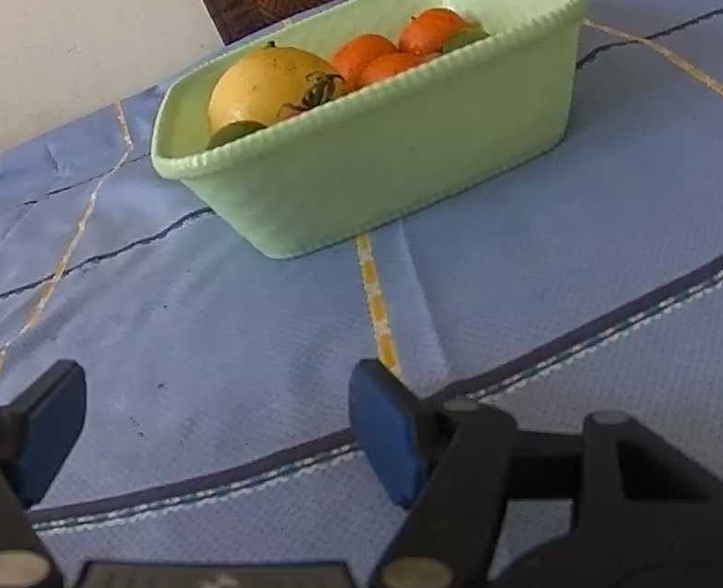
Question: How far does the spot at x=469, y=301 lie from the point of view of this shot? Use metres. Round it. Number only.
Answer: 0.20

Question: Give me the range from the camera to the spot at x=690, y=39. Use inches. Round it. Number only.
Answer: 11

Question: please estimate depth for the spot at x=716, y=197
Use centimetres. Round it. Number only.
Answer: 19

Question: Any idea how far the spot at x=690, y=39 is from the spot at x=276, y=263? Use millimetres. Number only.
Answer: 223

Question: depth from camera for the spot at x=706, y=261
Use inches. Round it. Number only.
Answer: 7

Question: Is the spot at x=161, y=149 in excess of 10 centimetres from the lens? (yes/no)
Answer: Yes

